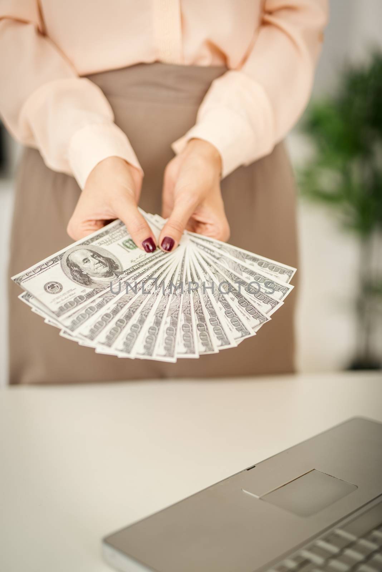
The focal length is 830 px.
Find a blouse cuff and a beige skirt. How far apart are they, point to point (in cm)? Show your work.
Blouse cuff: pixel (98, 149), depth: about 89.9 cm
Beige skirt: pixel (151, 139), depth: about 98.7 cm
Offset in the image plane: about 6.0 cm
Depth offset = 98.7 - 89.9 = 8.8 cm
Straight-line distance = sqrt(offset in the image plane^2 + depth offset^2) = sqrt(6.0^2 + 8.8^2) = 10.7 cm
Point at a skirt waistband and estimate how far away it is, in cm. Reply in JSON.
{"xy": [159, 82], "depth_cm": 98.3}
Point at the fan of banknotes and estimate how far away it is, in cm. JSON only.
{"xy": [156, 293], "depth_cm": 82.9}
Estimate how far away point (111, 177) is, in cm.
88.6
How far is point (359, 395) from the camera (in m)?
1.049
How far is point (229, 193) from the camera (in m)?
1.018
